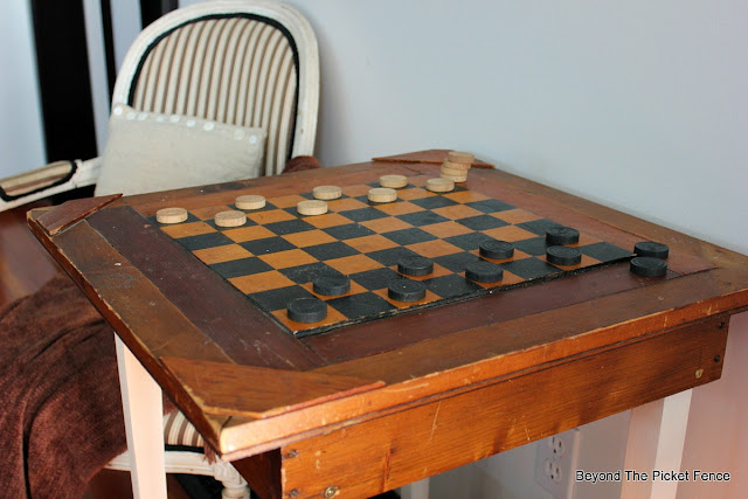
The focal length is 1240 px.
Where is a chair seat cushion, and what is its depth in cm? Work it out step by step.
Position in the image: (175, 152)
Endpoints: (103, 154), (263, 150)
Size in the image = sqrt((263 - 103)^2 + (154 - 150)^2) = 160 px
Real size ≈ 38.0 cm
Distance from the camera = focal length * real size / size in the image = 1240 * 38.0 / 160 = 294.5 cm
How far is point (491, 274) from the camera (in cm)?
181.2
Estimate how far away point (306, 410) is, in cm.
151.5
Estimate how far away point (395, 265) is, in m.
1.877
